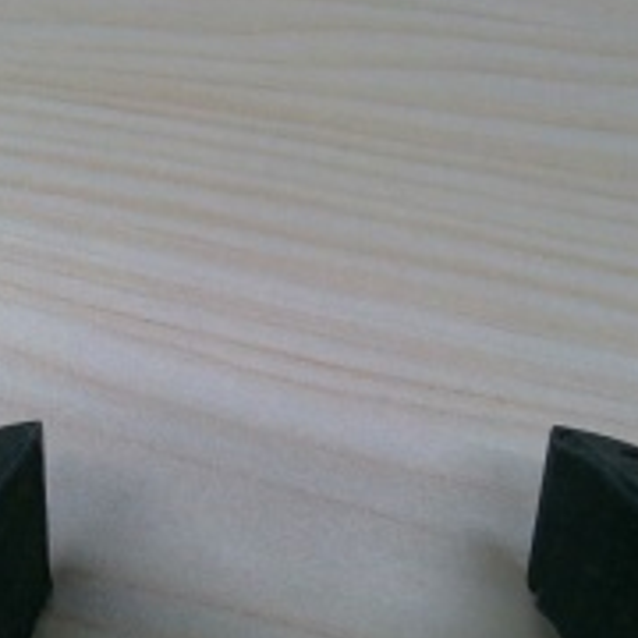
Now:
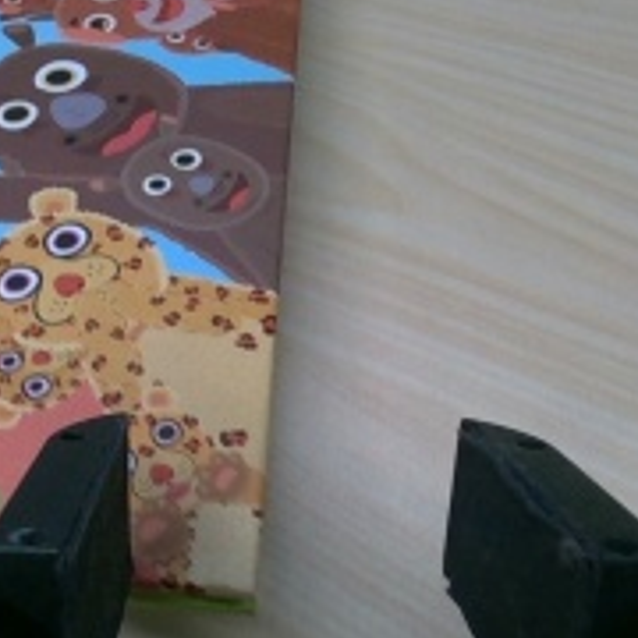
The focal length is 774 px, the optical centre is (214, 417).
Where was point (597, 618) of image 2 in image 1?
on the gripper
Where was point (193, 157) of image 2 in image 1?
out of view
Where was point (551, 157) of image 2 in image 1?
[5, 266]
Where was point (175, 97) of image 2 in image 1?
out of view
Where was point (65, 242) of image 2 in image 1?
out of view
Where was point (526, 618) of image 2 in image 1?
on the gripper
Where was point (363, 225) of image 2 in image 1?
out of view
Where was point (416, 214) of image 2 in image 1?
out of view
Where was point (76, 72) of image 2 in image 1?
out of view
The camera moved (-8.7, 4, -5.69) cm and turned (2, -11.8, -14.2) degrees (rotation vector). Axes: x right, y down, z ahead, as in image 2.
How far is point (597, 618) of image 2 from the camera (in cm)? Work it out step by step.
In image 1: it moves with the camera, so can't triangulate
Depth ≈ 6.8 cm
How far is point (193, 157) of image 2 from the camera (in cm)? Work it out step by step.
In image 1: out of view, so can't triangulate
Depth ≈ 15.6 cm
